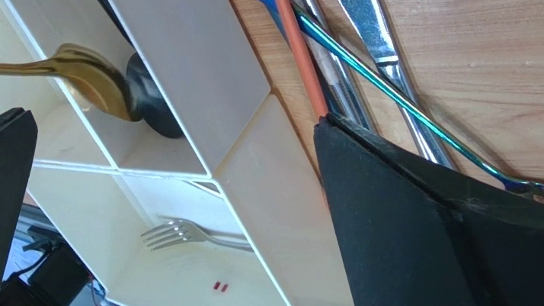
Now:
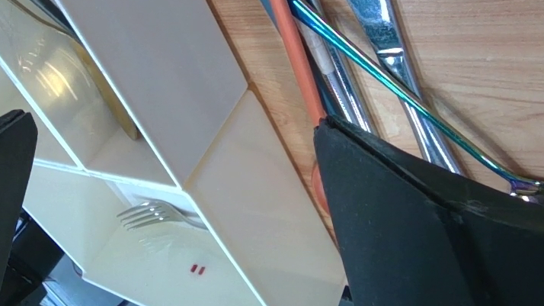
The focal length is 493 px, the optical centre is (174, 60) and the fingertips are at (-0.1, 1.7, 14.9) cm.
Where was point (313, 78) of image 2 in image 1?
[320, 88]
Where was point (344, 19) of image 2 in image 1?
[346, 33]
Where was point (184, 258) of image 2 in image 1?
[208, 275]
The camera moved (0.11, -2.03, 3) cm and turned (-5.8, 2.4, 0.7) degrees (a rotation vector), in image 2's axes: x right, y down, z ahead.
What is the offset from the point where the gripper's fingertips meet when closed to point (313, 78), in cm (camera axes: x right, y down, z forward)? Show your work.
Match in image 1: (320, 88)
Lens distortion: small
With the camera's turn undone = (320, 88) rotated by (5.8, -2.4, -0.7) degrees = (298, 36)
Parallax in y = 36 − 78 = -42 px
Pixels from centre = 36 − 60 = -24 px
Depth = (focal length × move down − pixels from centre × move ahead) / parallax = (493 × (-2.03) − (-24) × 3) / (-42) = (-1000.79 − (-72)) / (-42) = -928.79 / (-42) = 22.1 cm
Right of the camera = (x − centre x) × depth / focal length = (313 − 174) × 22.1 / 493 = 6.2 cm
Down from the camera = (y − centre y) × depth / focal length = (78 − 60) × 22.1 / 493 = 0.8 cm
Offset = (right, down, depth) − fingertips = (6.2, 0.8, 22.1) − (-0.1, 1.7, 14.9) = (6.3, -0.9, 7.2) cm
Would the fingertips close on that exact spot? no
